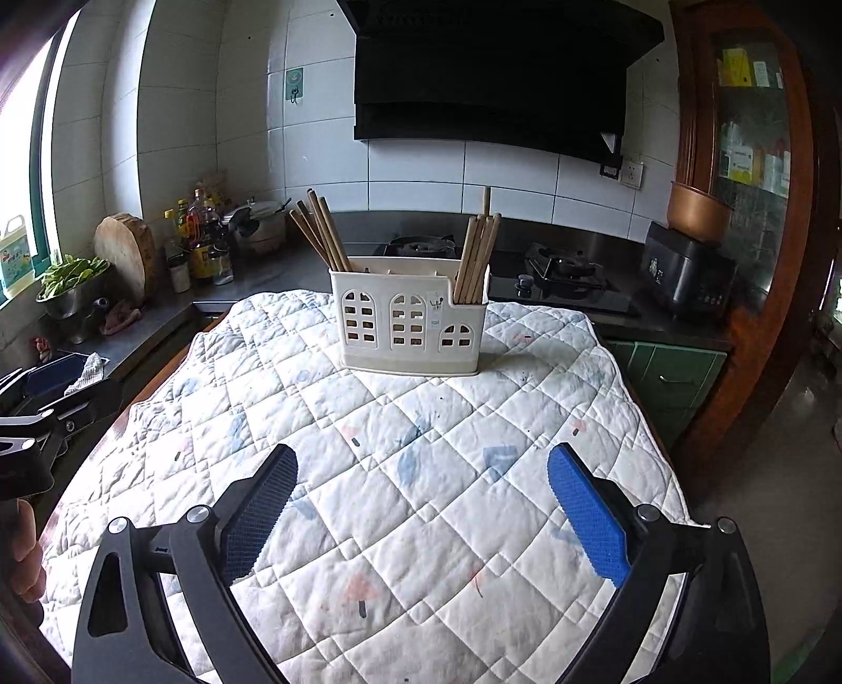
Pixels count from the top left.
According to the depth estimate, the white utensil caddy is 0.399 m from the camera.
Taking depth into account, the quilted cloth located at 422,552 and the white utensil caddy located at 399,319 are 0.267 m apart.
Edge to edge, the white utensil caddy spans 0.187 m.
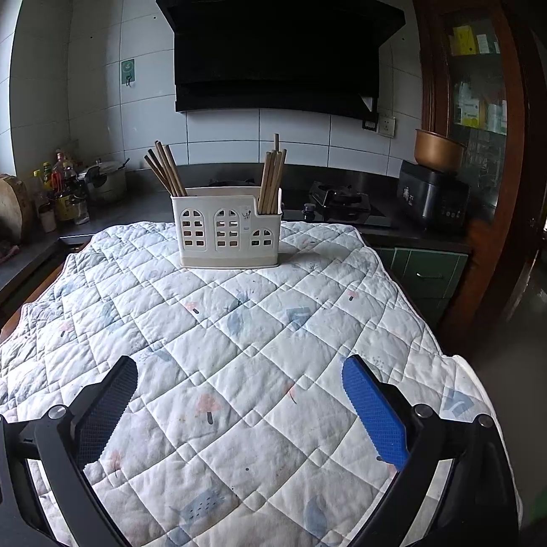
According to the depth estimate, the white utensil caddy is 0.454 m from the camera.
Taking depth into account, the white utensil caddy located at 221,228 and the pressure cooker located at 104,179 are 0.800 m apart.
